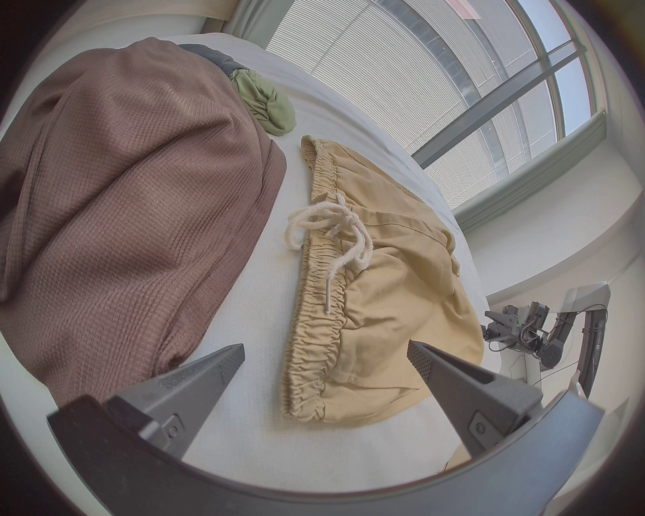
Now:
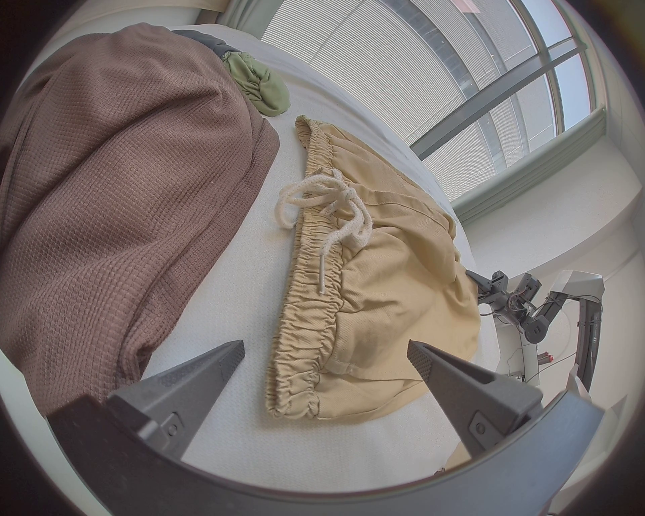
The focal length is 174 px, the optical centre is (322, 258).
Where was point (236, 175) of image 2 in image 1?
[249, 201]
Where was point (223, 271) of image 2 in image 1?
[240, 292]
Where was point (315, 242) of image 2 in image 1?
[321, 264]
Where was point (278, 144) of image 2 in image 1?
[286, 166]
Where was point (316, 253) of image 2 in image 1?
[323, 276]
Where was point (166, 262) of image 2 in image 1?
[193, 288]
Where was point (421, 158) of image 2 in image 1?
[423, 167]
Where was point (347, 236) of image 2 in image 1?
[350, 260]
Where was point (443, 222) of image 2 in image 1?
[441, 238]
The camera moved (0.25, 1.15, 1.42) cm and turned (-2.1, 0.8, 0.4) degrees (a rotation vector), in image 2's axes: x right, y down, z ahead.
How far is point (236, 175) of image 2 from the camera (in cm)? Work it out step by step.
Match in image 1: (249, 201)
Lens distortion: too large to triangulate
Estimated depth ~ 11.4 cm
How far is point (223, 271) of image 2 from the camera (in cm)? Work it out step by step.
Match in image 1: (240, 292)
Lens distortion: too large to triangulate
Estimated depth ~ 9.5 cm
